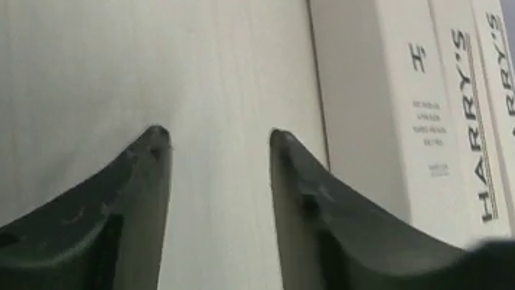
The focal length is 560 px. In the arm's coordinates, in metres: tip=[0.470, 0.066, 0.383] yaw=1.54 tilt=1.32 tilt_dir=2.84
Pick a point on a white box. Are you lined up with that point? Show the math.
White box: pixel (380, 74)
Going straight down, the gripper lands at: (152, 154)
Gap right in the image ≈ 0.088 m
Gap up in the image ≈ 0.041 m
Image right, in the arm's axes = (cos(yaw), sin(yaw)) = (cos(1.54), sin(1.54)) = (0.031, 1.000)
Image up, in the arm's axes = (-sin(yaw), cos(yaw)) = (-1.000, 0.031)
Move = gap right × image right + gap up × image up = 0.088 × (0.031, 1.000) + 0.041 × (-1.000, 0.031) = (-0.038, 0.089) m
Target = tip + move = (0.470, 0.066) + (-0.038, 0.089) = (0.432, 0.155) m
Length of the move = √((-0.038)² + 0.089²) = 0.097 m
Lined up (within 0.02 m)? 0.097 ≥ 0.02, so no
